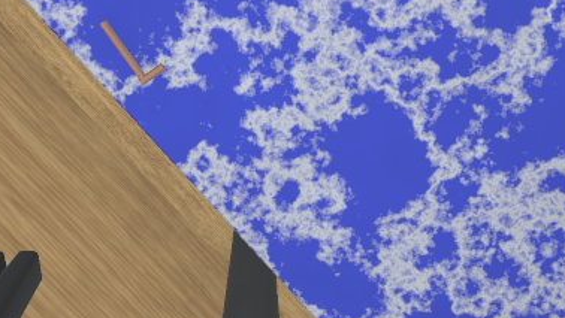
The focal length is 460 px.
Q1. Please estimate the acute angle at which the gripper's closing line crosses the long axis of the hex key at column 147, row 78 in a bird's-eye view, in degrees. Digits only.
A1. 55

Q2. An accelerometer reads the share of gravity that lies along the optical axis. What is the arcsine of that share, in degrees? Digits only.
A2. 75

